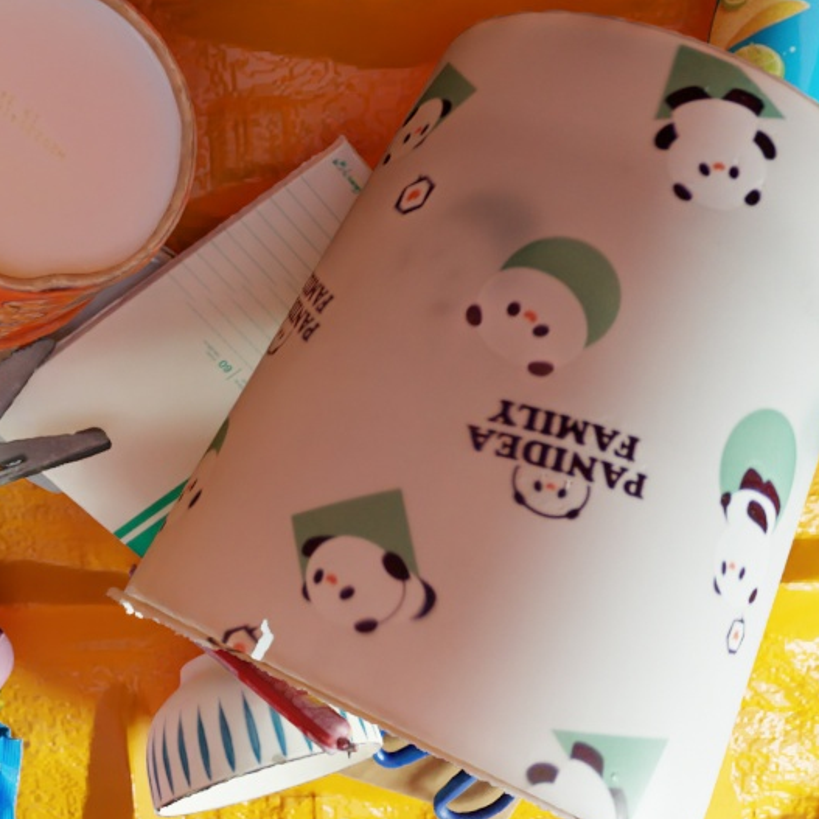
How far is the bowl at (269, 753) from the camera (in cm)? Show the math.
Endpoints: (150, 796), (381, 734)
Actual size ~ 11.9 cm
Size in pixels = sqrt((381 - 150)**2 + (796 - 734)**2) = 239 px
Focal length ~ 1430 px
Distance = focal length * actual size / size in pixels = 1430 * 11.9 / 239 = 71.2 cm
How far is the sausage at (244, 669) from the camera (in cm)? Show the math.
Endpoints: (118, 591), (354, 747)
Actual size ~ 13.1 cm
Size in pixels = sqrt((354 - 118)**2 + (747 - 591)**2) = 283 px
Distance = focal length * actual size / size in pixels = 1430 * 13.1 / 283 = 66.2 cm
